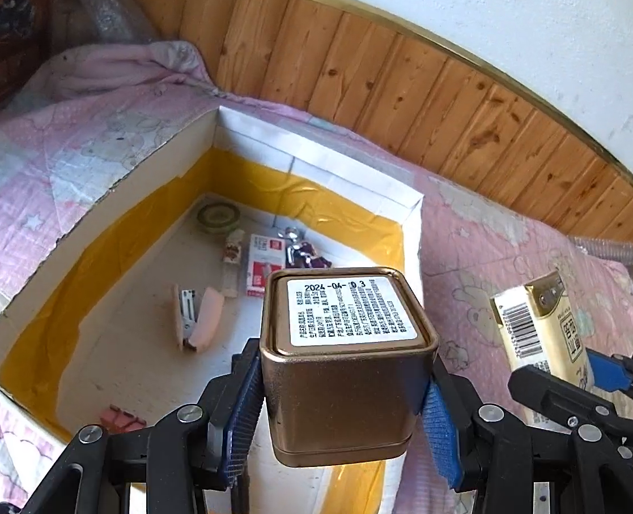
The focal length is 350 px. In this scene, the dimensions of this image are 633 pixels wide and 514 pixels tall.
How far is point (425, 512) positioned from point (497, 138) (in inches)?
23.43

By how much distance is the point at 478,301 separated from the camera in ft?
1.414

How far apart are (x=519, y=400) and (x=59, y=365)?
290mm

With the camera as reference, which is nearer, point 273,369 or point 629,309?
point 273,369

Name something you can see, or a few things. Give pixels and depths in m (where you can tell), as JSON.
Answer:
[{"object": "pink stapler", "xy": [211, 320], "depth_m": 0.282}, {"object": "open white box", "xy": [171, 174], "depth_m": 0.284}, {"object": "small red-and-white card", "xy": [264, 263]}, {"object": "tape roll", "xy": [219, 215], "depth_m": 0.364}, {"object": "bronze square tin", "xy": [347, 360], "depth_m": 0.082}]

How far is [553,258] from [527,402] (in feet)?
1.950

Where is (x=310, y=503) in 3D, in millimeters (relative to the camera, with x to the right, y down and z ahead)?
(-7, 192, 224)

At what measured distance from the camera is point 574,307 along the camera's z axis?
0.504m

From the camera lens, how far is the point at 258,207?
1.256 ft

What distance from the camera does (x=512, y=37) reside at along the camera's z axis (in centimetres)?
42.1

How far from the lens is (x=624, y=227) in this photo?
0.608 metres

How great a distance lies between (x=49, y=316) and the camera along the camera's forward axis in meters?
0.175

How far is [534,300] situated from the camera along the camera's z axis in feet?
0.437

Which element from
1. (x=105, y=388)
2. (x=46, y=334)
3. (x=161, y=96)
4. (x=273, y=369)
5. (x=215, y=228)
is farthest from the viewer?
(x=161, y=96)

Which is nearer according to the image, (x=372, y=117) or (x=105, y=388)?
(x=105, y=388)

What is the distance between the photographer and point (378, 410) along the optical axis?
90 millimetres

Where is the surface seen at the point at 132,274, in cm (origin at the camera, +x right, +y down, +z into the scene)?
(-16.7, 1.6, 28.6)

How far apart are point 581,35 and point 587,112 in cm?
15.5
